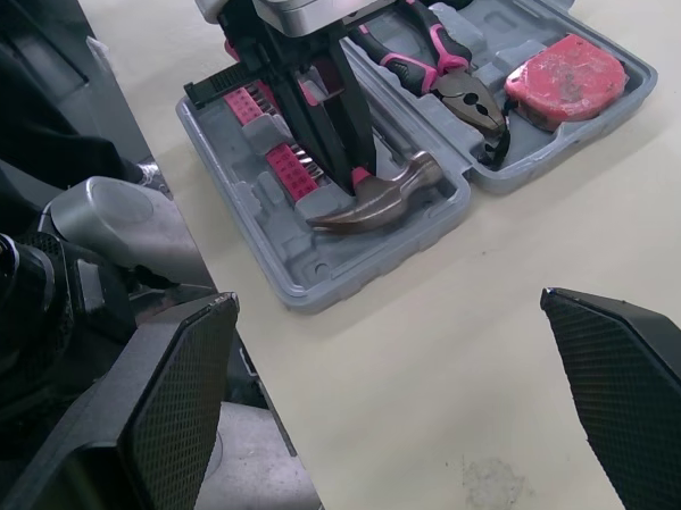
### checking depth order, point (258,484) or point (586,181) nearer the camera?
Point (586,181).

### Is point (97,266) at less than 70 centimetres from the camera? Reply YES or NO.
YES.

### I'm trying to figure out if point (655,470) or point (326,170) is closer to the camera. Which?
Point (655,470).

### Taking depth into account, what's the distance between point (655,470) and point (168,352) (centimeters)? Roughly is fine.
8 centimetres.

### Say which is more distant from the camera: point (478,101) or point (168,352).
Point (478,101).

### Kindly provide the distance between point (478,101) and point (258,484). I need it in centimeters. Roughly is fine.
30 centimetres.

